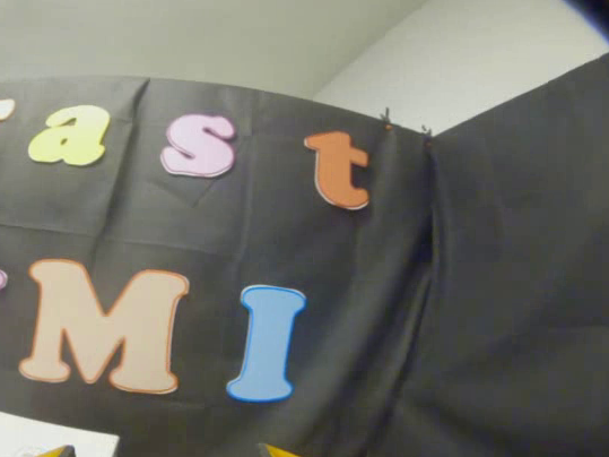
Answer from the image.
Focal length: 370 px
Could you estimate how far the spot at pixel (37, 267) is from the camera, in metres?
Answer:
Somewhere near 0.672 m.
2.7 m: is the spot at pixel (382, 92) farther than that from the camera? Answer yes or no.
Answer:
no
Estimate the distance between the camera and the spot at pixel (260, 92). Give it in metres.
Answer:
Roughly 1.156 m.
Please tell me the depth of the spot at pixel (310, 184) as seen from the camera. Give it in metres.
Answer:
About 1.040 m.
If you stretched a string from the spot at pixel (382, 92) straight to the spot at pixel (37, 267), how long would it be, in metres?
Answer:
Roughly 1.768 m in a straight line.
